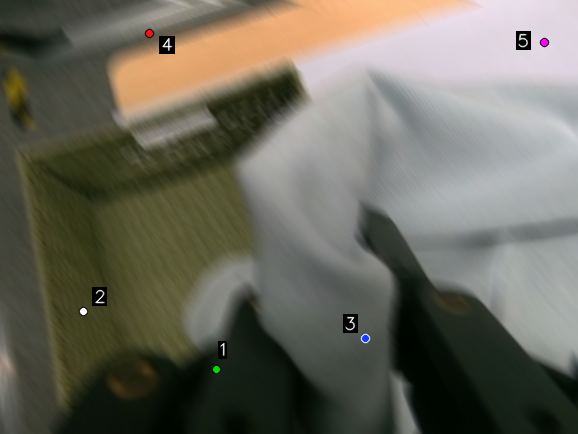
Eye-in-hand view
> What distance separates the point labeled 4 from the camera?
1.250 m
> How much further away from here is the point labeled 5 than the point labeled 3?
0.408 m
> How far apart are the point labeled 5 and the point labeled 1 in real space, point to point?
0.576 m
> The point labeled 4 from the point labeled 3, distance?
1.409 m
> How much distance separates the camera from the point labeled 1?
0.060 m
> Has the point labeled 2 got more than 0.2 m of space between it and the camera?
yes
